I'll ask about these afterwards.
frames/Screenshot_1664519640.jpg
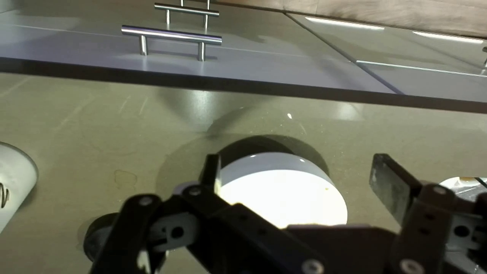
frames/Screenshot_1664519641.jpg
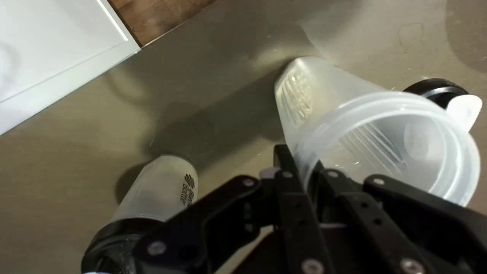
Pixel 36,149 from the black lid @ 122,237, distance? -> About 201 millimeters.
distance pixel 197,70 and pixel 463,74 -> About 290 millimeters.
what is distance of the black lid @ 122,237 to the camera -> About 214 millimeters.
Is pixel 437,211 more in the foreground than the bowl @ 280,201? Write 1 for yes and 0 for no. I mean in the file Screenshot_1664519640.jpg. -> 1
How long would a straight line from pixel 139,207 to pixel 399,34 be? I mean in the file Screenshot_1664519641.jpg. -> About 303 millimeters.
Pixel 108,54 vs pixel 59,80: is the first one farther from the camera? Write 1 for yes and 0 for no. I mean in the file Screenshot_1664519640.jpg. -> 1
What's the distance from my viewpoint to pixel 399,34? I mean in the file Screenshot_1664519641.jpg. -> About 285 millimeters.
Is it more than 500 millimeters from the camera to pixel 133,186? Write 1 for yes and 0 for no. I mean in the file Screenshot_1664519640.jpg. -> 0
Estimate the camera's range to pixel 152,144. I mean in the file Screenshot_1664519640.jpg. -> About 304 millimeters.
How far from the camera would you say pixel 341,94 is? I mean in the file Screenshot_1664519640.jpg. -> About 316 millimeters.
